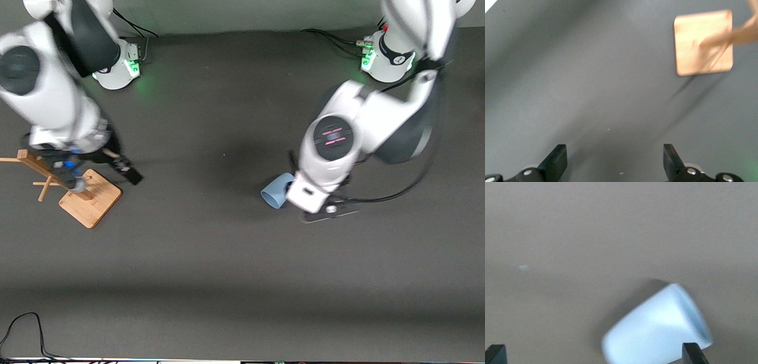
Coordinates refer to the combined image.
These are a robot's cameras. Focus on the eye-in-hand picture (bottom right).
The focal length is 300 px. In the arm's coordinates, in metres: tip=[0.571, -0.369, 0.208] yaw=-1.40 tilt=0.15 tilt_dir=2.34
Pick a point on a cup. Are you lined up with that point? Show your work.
Cup: at (655, 330)
Going straight down, the gripper lands at: (627, 269)
Error right in the image ≈ 0.035 m
Error up in the image ≈ -0.071 m
Image right, in the arm's axes = (cos(yaw), sin(yaw)) = (cos(-1.40), sin(-1.40)) = (0.170, -0.985)
Image up, in the arm's axes = (-sin(yaw), cos(yaw)) = (0.985, 0.170)
Move = error right × image right + error up × image up = 0.035 × (0.170, -0.985) + (-0.071) × (0.985, 0.170) = (-0.064, -0.047) m
Target = tip + move = (0.571, -0.369) + (-0.064, -0.047) = (0.507, -0.416) m
Distance to move = √((-0.064)² + (-0.047)²) = 0.079 m
Lined up (within 0.02 m)? 0.079 ≥ 0.02, so no
